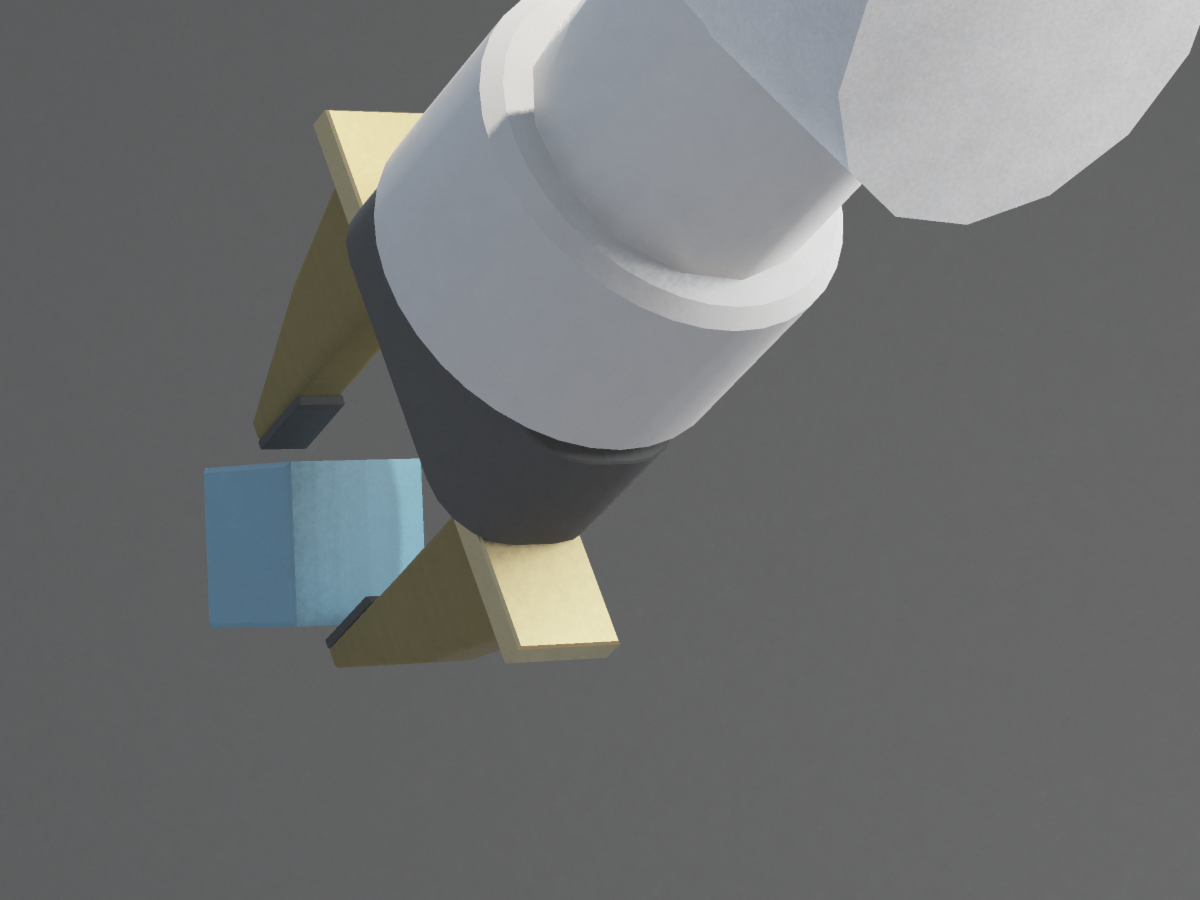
### What is the distance between the camera and the block? Answer in a sentence.
The block appears at a camera distance of 33.1 inches.

### Estimate the block's real width, not how big it looks in the image. Answer in a sentence.
The real width of the block is roughly 1.7 inches.

